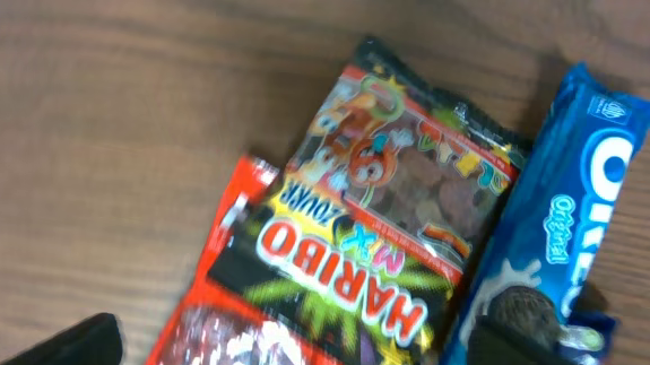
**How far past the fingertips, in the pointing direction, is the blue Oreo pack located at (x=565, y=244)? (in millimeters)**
73mm.

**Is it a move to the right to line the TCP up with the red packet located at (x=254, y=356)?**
No.

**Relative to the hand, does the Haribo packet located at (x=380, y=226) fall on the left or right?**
Right.

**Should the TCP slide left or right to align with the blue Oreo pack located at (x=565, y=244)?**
Right.

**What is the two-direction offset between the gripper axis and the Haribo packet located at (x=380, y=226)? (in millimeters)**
Right 47mm / down 22mm.

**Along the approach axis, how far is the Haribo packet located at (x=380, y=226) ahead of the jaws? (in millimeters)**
95mm.

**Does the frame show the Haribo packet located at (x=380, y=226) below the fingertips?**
No.

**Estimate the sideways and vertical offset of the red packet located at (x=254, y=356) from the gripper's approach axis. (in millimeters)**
Left 17mm / down 78mm.

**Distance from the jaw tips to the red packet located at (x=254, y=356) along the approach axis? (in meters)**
0.061m.

